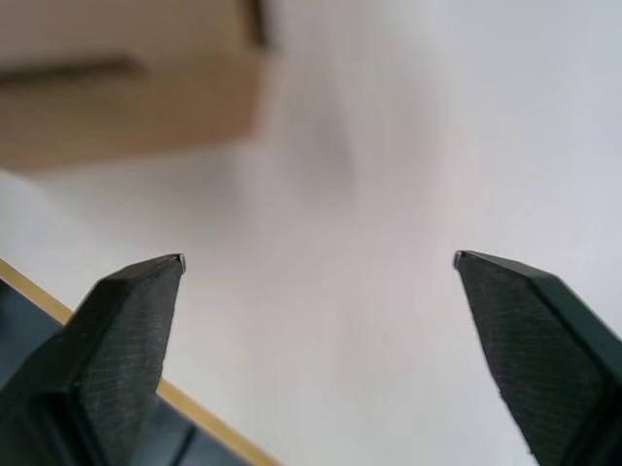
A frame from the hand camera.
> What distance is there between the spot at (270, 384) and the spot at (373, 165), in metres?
The distance is about 0.096 m.
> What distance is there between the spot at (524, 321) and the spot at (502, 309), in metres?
The distance is about 0.007 m.
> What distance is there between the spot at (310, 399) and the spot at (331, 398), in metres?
The distance is about 0.008 m.
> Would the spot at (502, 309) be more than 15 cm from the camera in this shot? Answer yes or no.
no
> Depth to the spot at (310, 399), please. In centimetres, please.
Approximately 14.4 cm.
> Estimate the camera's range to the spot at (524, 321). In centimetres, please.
About 7.3 cm.
